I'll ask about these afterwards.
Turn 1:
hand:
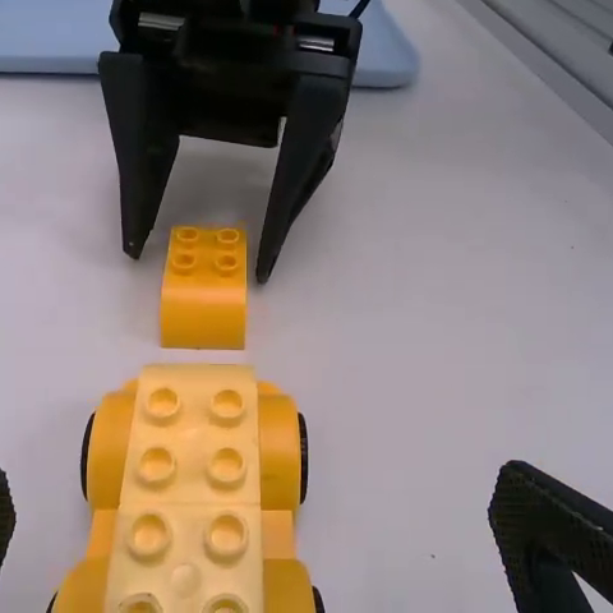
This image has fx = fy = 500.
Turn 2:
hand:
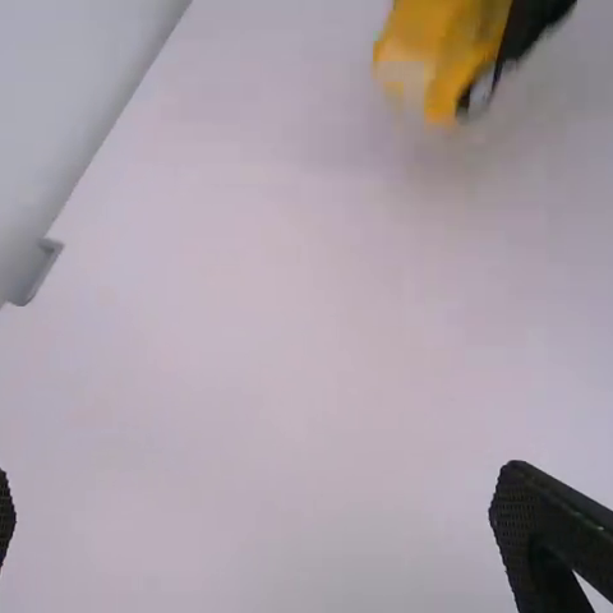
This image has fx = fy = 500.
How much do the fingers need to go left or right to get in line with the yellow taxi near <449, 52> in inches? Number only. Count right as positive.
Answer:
+4
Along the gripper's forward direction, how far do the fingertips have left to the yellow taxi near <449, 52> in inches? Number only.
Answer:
7
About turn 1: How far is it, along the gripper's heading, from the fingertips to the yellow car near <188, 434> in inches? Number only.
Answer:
1
